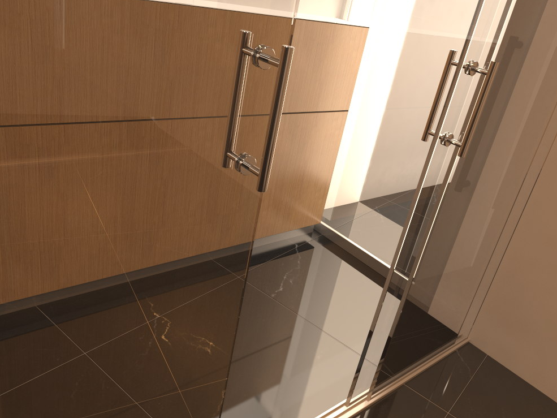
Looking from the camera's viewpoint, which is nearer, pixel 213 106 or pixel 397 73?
pixel 213 106

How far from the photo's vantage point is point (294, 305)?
9.24 feet

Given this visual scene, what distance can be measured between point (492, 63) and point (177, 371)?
130 centimetres

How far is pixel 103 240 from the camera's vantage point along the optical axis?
100 cm

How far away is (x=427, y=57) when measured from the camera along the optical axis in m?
2.81

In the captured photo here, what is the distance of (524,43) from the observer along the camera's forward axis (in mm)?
1701

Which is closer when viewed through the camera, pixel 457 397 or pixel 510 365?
pixel 457 397

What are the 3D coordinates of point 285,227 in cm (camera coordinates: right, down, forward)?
(5, 12, 334)

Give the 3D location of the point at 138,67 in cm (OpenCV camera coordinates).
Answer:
(-25, -25, 88)

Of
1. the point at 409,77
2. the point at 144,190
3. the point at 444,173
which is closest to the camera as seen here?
the point at 144,190

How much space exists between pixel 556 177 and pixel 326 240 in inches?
63.5

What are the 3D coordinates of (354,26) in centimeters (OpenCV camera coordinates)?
(44, -107, 292)

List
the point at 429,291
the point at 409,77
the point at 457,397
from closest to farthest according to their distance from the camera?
the point at 429,291 → the point at 457,397 → the point at 409,77

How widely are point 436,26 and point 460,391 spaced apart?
1.91m

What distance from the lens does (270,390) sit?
2.23 metres

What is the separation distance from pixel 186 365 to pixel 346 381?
123cm

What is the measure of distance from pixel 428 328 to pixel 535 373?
2.31 ft

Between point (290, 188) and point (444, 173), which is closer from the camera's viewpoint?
point (444, 173)

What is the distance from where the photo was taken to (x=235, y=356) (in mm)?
2376

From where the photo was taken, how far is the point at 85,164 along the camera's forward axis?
0.90 meters

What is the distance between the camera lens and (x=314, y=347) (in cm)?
254

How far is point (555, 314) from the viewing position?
2439mm

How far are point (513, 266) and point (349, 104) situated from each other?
138cm
